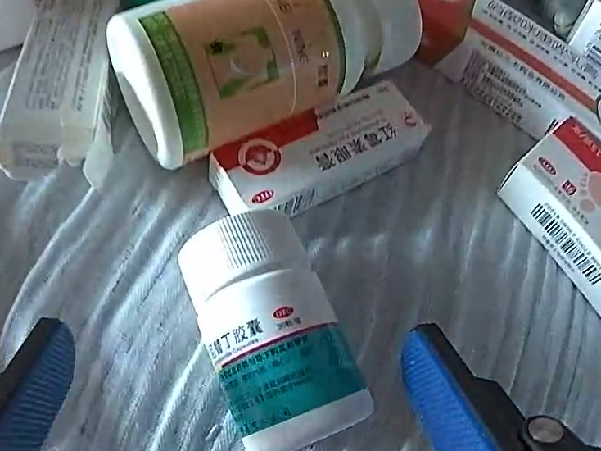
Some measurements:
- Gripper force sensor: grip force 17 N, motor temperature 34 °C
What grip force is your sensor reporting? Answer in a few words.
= 17 N
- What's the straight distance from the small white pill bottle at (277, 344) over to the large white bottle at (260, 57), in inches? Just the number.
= 3.1
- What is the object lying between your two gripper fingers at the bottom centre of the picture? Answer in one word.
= Bottle
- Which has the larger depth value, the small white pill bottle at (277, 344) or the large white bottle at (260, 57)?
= large white bottle
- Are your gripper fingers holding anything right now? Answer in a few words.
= No, they're open and empty.
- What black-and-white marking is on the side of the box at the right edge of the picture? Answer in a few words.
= A barcode
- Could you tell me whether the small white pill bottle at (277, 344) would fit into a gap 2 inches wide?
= Yes
